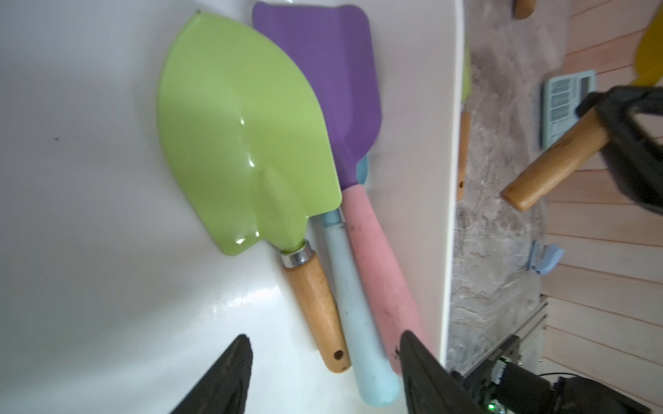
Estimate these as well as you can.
Question: Sweeping a vertical line from the image's left edge toward its right, would it reach the pale blue handle before the green-bladed wooden-handled shovel seen at (243,143)?
Answer: no

Question: Approaching the green-bladed wooden-handled shovel seen at (243,143) to sweep it over to the pale blue handle: come at it from the right or left, in camera terms?
Answer: left

Question: Trimming the picture strip by strip from its bottom, does the green-bladed wooden-handled shovel seen at (243,143) survive longer than the pale blue handle?
Answer: yes

